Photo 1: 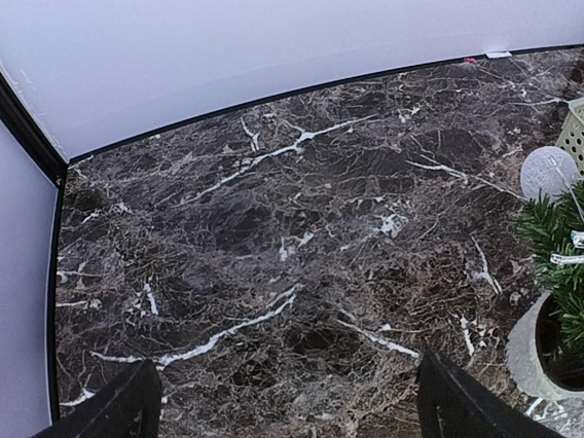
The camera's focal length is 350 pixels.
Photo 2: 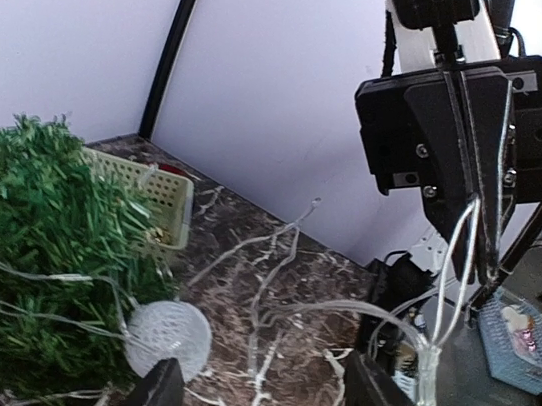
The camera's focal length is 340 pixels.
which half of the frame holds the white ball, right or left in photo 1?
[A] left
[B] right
[B] right
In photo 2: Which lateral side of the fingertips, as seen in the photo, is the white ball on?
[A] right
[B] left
[B] left
